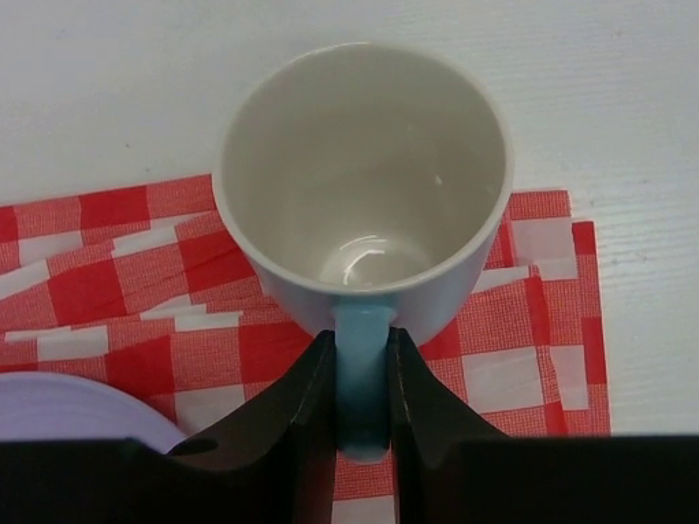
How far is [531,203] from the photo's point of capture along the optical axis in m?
0.241

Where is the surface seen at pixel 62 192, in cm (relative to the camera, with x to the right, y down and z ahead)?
(-13.8, -3.4, 27.0)

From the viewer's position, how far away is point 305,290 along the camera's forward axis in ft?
0.466

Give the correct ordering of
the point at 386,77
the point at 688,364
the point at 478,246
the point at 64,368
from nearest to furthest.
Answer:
the point at 478,246 < the point at 386,77 < the point at 688,364 < the point at 64,368

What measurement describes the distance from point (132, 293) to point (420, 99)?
0.161m

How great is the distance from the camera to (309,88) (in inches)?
6.71

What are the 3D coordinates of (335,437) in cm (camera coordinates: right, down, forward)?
(-0.3, 3.9, 12.0)

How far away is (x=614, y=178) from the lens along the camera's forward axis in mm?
244

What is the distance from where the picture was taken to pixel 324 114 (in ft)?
0.589

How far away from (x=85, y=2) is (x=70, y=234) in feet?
0.396

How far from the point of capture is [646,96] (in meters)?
0.247

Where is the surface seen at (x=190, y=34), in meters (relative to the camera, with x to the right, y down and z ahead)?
(-0.078, -0.113, 0.274)

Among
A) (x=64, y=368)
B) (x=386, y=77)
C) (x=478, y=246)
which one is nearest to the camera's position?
(x=478, y=246)

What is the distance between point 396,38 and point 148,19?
12.5cm

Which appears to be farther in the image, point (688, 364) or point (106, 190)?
point (106, 190)

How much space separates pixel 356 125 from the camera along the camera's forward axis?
0.185m

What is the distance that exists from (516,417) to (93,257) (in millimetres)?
203

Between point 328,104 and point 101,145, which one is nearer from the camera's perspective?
point 328,104

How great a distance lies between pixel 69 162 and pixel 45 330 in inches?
3.22

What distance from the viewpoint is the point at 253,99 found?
0.160 meters

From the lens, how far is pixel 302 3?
0.270 m

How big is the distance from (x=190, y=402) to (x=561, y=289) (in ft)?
0.561
